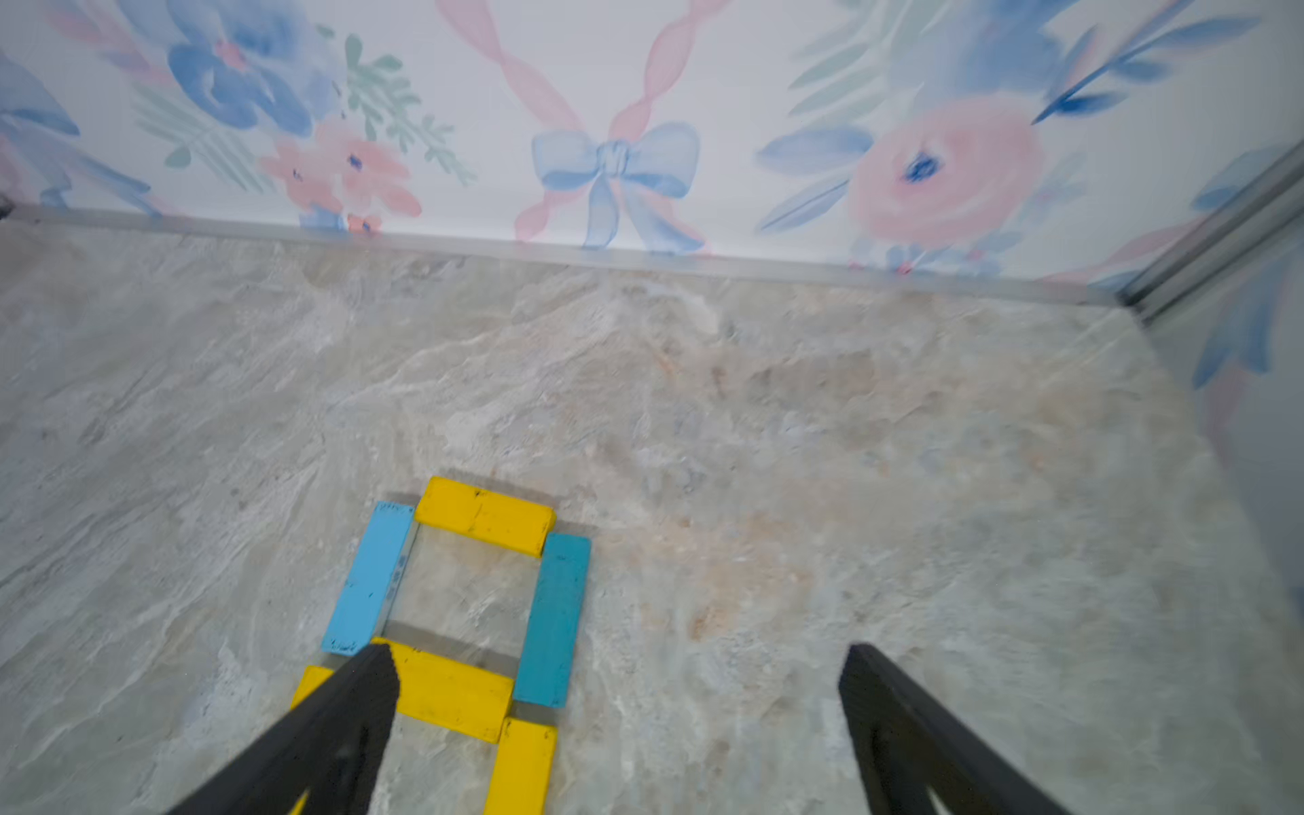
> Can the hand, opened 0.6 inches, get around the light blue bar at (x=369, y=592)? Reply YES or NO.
NO
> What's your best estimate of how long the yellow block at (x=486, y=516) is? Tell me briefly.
The longest visible dimension of the yellow block at (x=486, y=516) is 3.5 inches.
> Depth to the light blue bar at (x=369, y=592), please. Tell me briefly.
The camera is separated from the light blue bar at (x=369, y=592) by 11.2 inches.
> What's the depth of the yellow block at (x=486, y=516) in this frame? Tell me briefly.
Relative to the camera, the yellow block at (x=486, y=516) sits at a depth of 12.1 inches.
